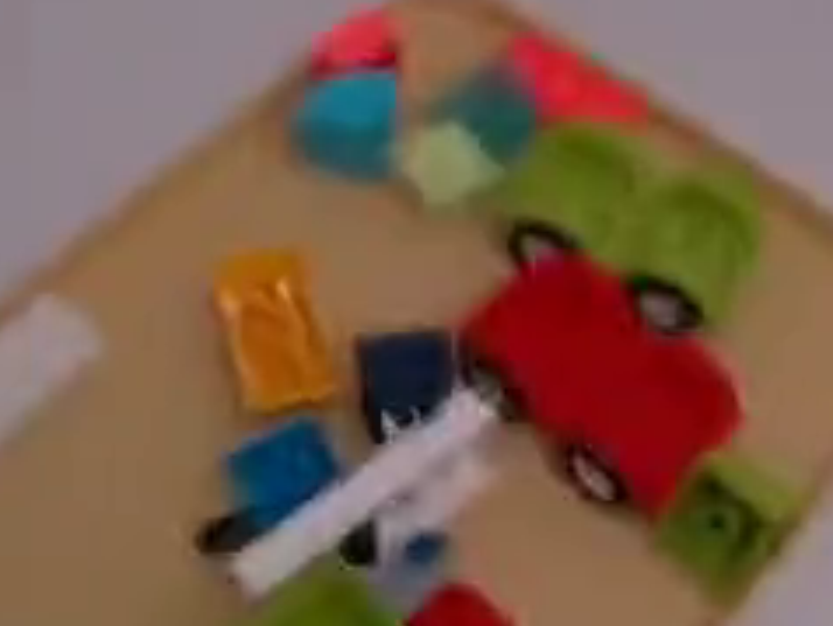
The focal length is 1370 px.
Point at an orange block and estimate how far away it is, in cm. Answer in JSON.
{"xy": [271, 333], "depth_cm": 47.5}
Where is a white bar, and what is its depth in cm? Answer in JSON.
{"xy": [365, 498], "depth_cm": 42.2}
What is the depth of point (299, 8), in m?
0.60
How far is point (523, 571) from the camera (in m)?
0.46
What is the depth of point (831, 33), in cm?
61.0
